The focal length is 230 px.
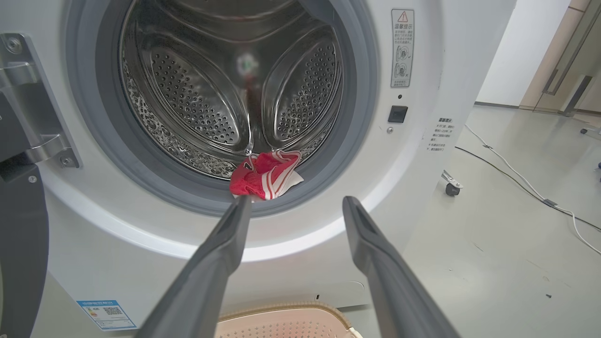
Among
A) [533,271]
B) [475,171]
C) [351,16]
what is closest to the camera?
[351,16]

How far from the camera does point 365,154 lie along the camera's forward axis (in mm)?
315

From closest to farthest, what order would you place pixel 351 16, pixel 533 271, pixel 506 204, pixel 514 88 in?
1. pixel 351 16
2. pixel 533 271
3. pixel 506 204
4. pixel 514 88

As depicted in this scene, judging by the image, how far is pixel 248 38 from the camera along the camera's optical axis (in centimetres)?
50.0

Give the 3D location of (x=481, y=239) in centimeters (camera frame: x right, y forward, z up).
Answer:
(65.9, 80.4, -19.7)

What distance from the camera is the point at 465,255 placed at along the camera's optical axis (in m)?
0.733

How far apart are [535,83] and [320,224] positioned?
396.5cm

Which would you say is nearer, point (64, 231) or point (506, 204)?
point (64, 231)

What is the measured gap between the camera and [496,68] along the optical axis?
2.552m

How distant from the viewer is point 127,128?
0.273 m

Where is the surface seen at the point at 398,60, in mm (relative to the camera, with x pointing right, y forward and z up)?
(113, 251, 141)

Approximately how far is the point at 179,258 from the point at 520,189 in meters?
1.537

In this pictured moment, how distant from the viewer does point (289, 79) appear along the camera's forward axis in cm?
56.5

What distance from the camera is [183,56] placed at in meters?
0.506

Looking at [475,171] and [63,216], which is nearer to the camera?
[63,216]

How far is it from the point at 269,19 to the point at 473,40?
40.5 cm

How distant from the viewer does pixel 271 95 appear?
23.00 inches

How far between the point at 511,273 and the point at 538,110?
359.0cm

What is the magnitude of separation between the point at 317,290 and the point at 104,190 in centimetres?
38.9

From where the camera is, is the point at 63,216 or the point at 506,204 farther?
the point at 506,204

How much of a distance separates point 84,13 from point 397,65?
310 mm

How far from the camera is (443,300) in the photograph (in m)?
0.584

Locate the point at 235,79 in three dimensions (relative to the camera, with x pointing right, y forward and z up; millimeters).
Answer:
(-156, 554, 260)
